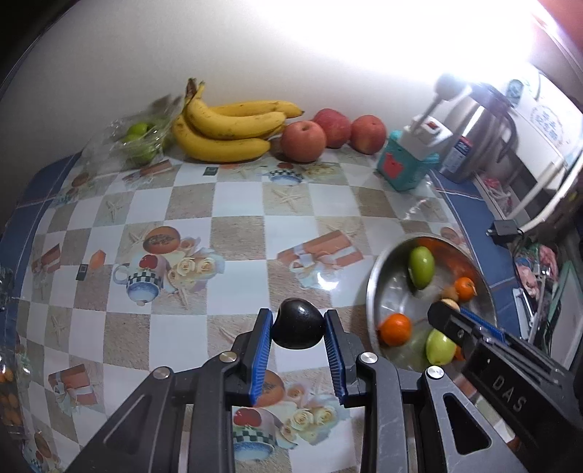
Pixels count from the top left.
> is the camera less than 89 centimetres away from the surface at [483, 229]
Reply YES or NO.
YES
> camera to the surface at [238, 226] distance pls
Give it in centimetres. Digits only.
26.7
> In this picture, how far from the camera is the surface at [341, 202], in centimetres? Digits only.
31.1
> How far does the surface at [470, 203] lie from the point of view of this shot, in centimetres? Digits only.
39.7
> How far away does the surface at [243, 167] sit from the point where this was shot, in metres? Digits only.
0.320
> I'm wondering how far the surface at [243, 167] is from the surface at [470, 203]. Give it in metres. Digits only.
0.498
